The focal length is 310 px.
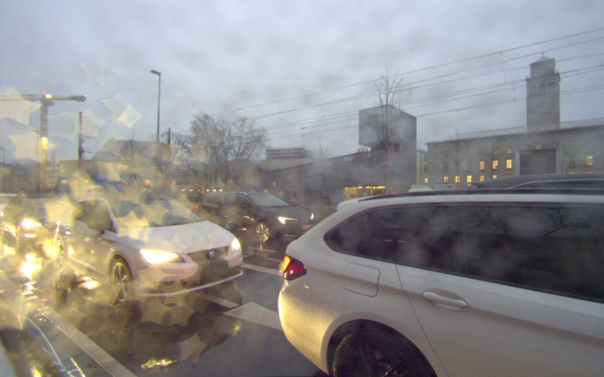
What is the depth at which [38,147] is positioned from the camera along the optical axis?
3827 centimetres

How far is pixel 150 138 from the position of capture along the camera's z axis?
7271cm

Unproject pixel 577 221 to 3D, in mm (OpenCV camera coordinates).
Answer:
(1360, 161, 1525)

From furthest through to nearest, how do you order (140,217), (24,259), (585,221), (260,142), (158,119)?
(260,142), (158,119), (24,259), (140,217), (585,221)

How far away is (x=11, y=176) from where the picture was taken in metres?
49.3

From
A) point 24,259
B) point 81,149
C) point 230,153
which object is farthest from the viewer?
point 230,153

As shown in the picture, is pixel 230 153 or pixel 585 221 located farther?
pixel 230 153

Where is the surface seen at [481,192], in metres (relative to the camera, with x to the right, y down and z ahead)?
(1.06, 0.03, 1.80)

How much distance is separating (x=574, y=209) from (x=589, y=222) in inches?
3.2

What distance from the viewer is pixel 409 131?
47.2m

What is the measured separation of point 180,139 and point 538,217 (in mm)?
78571

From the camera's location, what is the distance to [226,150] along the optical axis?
233 ft

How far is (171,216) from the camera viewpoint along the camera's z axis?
621cm

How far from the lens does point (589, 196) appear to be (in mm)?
1495

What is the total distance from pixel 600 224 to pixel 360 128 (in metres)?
45.2

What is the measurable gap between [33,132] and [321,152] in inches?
1416

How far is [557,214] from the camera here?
5.18 feet

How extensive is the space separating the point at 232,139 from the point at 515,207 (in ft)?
238

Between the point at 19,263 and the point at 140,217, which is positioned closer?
the point at 140,217

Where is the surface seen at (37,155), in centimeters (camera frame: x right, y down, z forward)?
(-3147, -382, 3798)

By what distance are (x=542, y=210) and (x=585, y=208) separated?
0.17m

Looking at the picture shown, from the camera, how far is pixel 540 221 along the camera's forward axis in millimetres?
1635

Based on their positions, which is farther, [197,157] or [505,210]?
[197,157]
